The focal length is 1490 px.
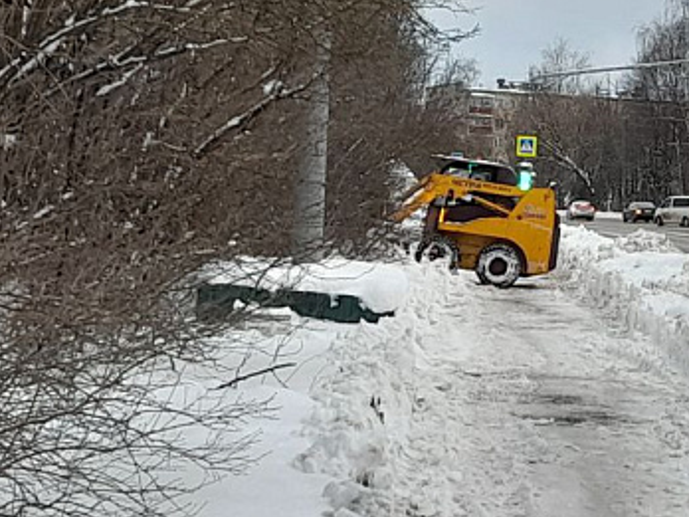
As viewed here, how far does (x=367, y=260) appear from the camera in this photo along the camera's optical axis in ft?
66.4

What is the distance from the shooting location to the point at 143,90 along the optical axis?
31.2 ft

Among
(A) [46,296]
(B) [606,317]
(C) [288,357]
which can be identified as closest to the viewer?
(A) [46,296]

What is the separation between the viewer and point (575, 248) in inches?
1321

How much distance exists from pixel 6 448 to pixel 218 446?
229cm

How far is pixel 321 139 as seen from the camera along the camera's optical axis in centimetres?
1428

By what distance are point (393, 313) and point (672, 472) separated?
621cm

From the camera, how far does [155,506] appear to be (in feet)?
21.8

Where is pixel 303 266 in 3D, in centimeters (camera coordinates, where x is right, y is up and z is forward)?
(-34, -7, 1293)

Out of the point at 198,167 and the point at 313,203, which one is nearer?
the point at 198,167

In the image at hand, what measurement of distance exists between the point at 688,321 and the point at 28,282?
34.8ft

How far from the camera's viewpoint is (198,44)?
823cm

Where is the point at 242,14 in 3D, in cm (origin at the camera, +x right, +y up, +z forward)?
(-62, 149, 930)

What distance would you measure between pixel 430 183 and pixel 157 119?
1537 cm

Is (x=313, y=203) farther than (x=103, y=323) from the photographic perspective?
Yes

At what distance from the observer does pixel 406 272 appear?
2043 cm

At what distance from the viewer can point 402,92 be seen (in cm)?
2019

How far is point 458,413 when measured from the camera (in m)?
11.8

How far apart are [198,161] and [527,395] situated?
163 inches

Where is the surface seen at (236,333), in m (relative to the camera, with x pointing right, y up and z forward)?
(-0.76, -0.53, 10.78)

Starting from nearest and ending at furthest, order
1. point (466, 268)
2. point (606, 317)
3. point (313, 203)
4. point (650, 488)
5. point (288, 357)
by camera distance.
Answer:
point (650, 488)
point (288, 357)
point (313, 203)
point (606, 317)
point (466, 268)

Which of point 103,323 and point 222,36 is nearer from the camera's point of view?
point 103,323

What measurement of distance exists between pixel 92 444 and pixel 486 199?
19.7 metres
